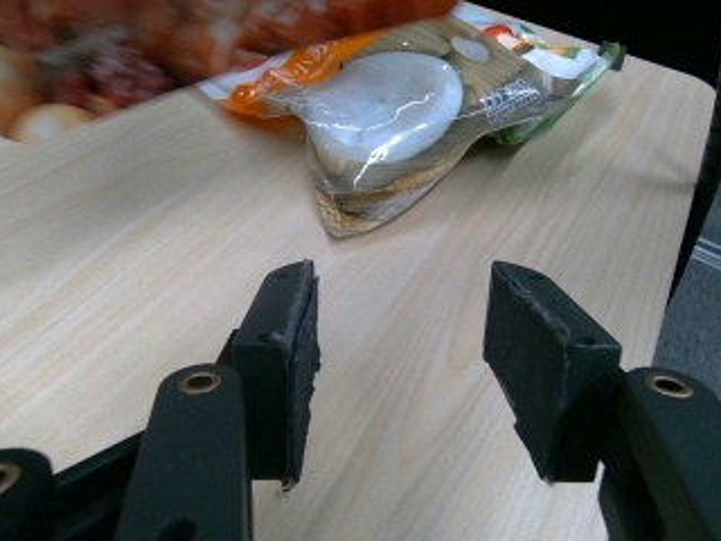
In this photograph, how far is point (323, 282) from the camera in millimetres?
217

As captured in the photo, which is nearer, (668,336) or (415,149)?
(415,149)

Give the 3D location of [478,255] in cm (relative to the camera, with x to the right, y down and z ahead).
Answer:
(5.7, -0.7, 23.6)

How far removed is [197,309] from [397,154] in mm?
118

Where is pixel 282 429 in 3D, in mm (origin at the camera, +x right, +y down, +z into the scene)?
(-12, 24, 74)

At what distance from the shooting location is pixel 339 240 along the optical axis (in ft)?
0.770

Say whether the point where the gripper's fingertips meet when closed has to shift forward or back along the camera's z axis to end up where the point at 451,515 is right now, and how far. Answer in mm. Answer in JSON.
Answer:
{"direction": "forward", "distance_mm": 45}

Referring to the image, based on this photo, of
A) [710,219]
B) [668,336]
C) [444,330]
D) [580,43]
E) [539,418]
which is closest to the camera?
[539,418]

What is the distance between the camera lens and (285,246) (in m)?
0.229

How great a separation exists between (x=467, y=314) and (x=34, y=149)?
9.41 inches

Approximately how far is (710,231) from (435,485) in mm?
1429

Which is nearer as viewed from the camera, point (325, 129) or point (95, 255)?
point (95, 255)

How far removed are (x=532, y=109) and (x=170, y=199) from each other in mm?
190

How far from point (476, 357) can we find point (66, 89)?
0.185m

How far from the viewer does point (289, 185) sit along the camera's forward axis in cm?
25.7

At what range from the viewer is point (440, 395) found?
18.7 centimetres

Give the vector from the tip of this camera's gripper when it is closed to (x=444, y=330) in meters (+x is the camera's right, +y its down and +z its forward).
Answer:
(0.026, 0.018, 0.093)

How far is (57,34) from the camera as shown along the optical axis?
6.49 inches

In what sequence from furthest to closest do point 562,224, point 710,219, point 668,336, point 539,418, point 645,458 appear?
1. point 710,219
2. point 668,336
3. point 562,224
4. point 539,418
5. point 645,458

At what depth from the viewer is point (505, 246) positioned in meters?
0.242

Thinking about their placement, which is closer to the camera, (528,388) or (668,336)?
(528,388)

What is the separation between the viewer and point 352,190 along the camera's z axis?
0.235m

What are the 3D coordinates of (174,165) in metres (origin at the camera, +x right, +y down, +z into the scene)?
(-0.099, -0.056, 0.259)

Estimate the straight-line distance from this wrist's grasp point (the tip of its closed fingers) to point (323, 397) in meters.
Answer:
0.083

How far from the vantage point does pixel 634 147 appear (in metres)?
0.311

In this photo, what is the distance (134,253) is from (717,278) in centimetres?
134.8

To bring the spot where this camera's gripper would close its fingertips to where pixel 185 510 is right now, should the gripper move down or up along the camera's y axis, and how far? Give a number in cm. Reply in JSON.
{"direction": "down", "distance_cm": 1.6}
